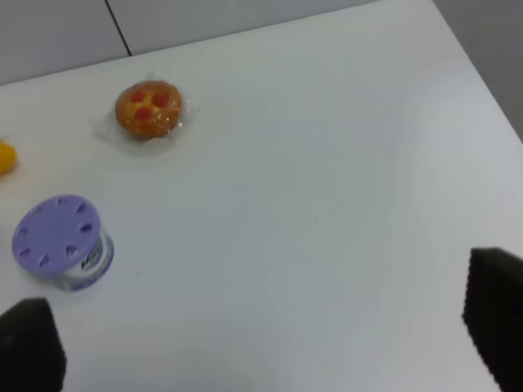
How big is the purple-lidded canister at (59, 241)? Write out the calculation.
Actual size ≈ 8.8 cm
Edges: (39, 204), (83, 287)
Size in the image = √((83 − 39)² + (287 − 204)²) = 94 px
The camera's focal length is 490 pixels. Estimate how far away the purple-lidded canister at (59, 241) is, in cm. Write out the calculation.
Distance = focal length × actual size ÷ size in the image = 490 × 8.8 ÷ 94 = 45.9 cm
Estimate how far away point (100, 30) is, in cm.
63.1
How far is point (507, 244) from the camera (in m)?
0.44
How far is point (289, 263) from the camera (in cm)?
45.4
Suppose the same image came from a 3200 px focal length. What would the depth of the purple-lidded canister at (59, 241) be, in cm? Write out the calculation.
Distance = focal length × actual size ÷ size in the image = 3200 × 8.8 ÷ 94 = 299.6 cm
